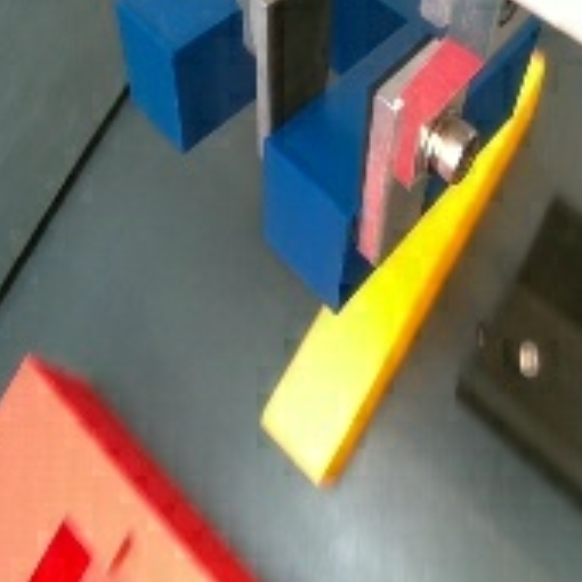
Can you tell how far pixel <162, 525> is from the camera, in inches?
9.9 in.

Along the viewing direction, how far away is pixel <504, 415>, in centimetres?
23.0 cm.

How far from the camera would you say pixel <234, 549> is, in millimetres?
294 mm.

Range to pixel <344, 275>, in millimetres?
153 mm.

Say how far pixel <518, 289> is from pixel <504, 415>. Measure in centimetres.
7.2 cm.

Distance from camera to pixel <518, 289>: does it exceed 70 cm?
No.

